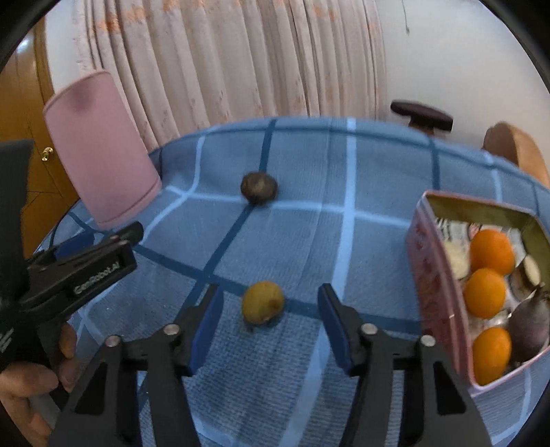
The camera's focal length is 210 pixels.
The small yellow fruit at (262, 302) — how wide is it in reality?
[a] 5.6 cm [b] 2.8 cm
Answer: [b]
Width of the dark fruit at (258, 187) please.
[a] 4.0 cm [b] 2.5 cm
Answer: [a]
Distance of the small yellow fruit at (262, 302) from the lens?
[a] 22.2 cm [b] 12.2 cm
Answer: [b]
What's the spatial distance between the small yellow fruit at (262, 302) and the tin box at (429, 275)?
[a] 15.9 cm [b] 32.0 cm [c] 22.5 cm [d] 11.2 cm
Answer: [d]
